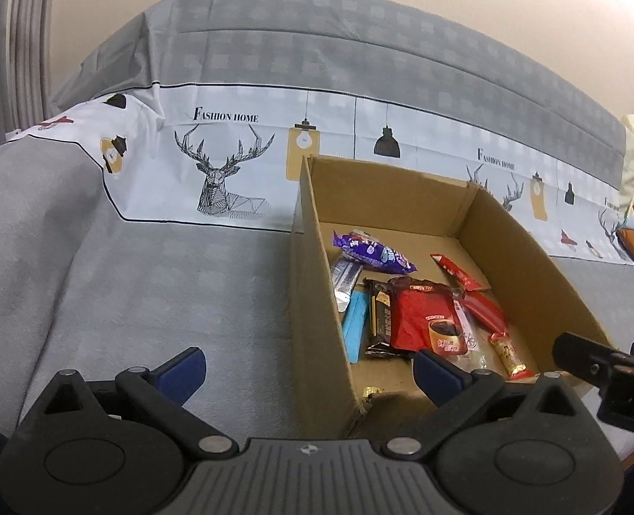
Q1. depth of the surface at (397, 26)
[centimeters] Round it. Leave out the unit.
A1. 56

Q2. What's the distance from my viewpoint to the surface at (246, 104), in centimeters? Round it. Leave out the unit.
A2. 57

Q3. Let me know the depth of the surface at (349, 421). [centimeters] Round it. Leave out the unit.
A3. 15

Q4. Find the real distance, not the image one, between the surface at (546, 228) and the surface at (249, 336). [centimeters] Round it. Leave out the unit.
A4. 79

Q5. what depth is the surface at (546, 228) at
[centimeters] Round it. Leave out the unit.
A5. 69

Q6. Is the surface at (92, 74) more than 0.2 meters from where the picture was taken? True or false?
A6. true

